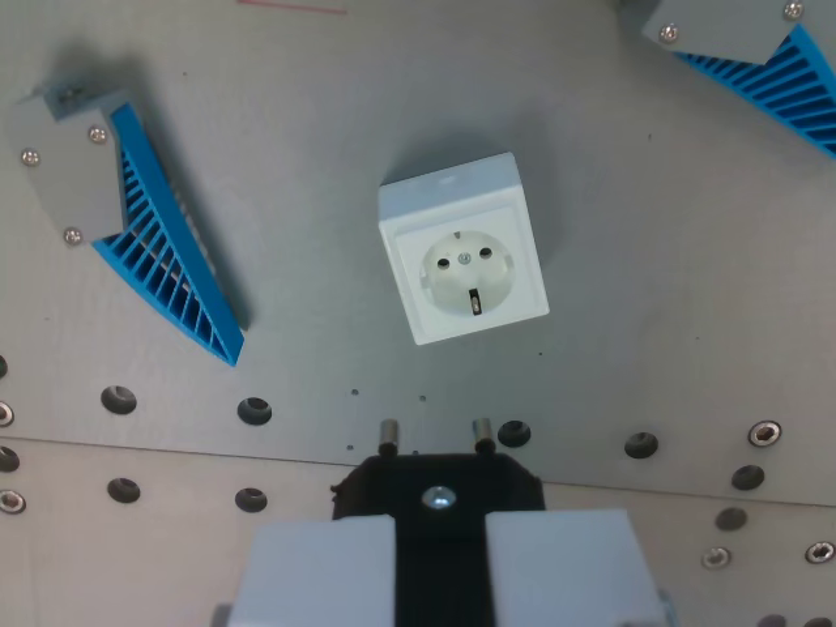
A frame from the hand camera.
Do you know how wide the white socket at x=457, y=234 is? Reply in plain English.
The true width of the white socket at x=457, y=234 is 5.9 cm.
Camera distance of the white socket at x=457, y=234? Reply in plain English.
The white socket at x=457, y=234 appears at a camera distance of 32.4 cm.
